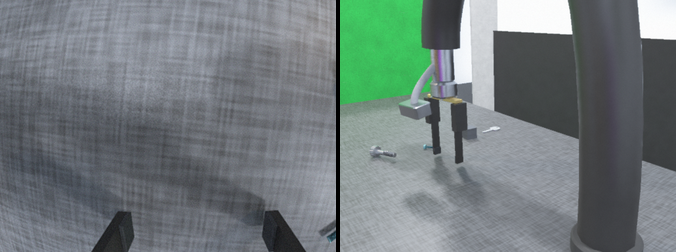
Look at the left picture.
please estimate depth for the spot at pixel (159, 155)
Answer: roughly 4.5 in
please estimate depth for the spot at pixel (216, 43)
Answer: roughly 4.1 in
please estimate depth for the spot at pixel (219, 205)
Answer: roughly 4.4 in
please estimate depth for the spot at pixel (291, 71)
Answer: roughly 3.9 in
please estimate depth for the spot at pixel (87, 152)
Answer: roughly 4.7 in
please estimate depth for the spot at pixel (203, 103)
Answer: roughly 4.2 in
